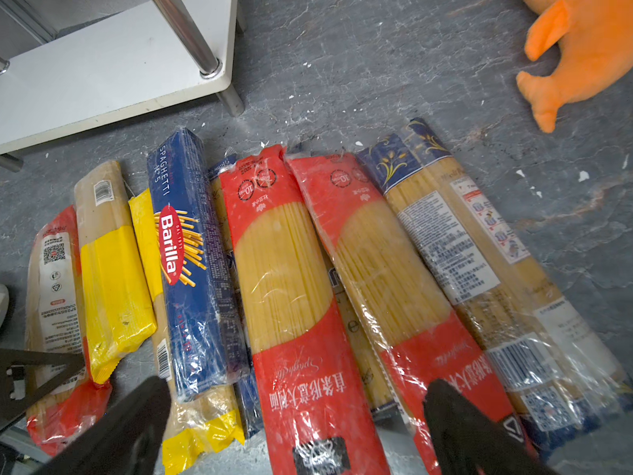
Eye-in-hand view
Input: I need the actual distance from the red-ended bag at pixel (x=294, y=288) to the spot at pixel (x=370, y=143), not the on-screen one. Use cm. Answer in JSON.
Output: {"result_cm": 18.9}
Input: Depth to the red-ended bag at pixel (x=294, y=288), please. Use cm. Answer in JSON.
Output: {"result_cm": 22.2}
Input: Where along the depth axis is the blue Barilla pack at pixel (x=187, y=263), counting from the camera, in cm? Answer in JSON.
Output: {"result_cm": 24.1}
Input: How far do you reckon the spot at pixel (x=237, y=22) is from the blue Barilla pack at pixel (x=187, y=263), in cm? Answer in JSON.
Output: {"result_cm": 37.7}
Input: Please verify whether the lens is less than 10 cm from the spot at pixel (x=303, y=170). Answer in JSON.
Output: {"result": false}
